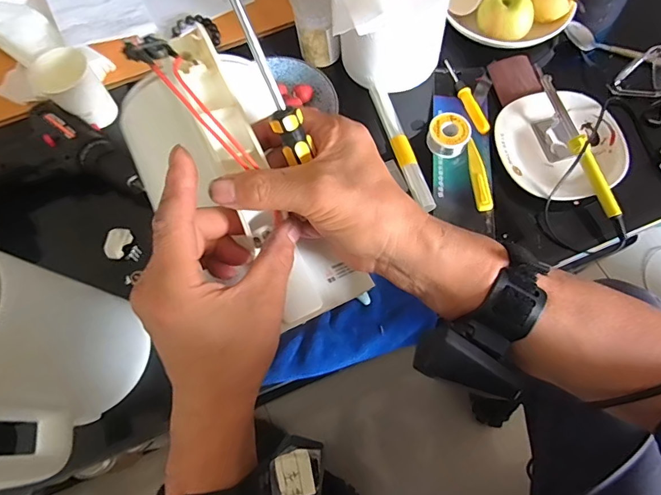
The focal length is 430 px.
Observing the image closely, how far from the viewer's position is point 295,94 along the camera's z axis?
1.899 feet

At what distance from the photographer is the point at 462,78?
593mm

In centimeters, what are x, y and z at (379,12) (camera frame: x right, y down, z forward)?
(5.6, -26.6, 48.0)

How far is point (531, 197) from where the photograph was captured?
0.51m

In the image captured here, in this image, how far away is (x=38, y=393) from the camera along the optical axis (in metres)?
0.39

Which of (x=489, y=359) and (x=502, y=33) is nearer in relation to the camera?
(x=489, y=359)

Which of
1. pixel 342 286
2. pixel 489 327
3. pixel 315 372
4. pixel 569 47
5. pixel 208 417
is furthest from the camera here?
pixel 569 47

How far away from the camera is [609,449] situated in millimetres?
405

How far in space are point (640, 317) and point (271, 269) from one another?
9.50 inches

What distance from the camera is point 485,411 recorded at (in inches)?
31.79

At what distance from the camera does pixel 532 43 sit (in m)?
0.59

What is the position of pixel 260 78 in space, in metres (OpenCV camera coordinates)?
(-0.064, -0.157, 0.405)

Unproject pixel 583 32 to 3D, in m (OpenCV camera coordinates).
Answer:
(0.362, -0.308, 0.584)

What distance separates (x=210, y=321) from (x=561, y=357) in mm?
221

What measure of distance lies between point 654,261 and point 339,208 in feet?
3.24

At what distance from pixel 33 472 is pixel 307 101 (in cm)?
49.0

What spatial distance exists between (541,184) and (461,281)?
32.9 centimetres

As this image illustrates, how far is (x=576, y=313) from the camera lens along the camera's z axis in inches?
10.30

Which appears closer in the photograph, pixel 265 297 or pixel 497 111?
pixel 265 297

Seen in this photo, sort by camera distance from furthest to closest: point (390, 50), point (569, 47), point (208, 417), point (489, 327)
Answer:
point (569, 47) → point (390, 50) → point (489, 327) → point (208, 417)

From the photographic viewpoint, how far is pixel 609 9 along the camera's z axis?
0.68 metres

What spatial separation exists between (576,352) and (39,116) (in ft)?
2.15
